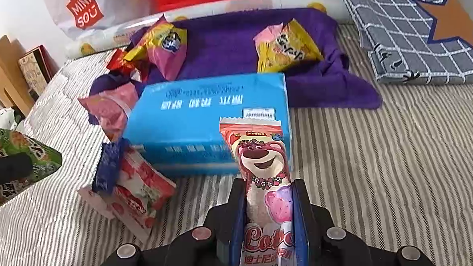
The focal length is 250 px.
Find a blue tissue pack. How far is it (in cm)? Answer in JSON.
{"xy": [173, 121], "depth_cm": 20.4}
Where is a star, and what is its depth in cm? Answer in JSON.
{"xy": [451, 22], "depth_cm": 32.9}
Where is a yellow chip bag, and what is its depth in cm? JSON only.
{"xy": [282, 45], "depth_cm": 28.6}
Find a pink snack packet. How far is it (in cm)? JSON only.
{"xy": [111, 107], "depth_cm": 21.7}
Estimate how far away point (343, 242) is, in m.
0.073
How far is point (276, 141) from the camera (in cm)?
13.5
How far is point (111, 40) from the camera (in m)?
0.421
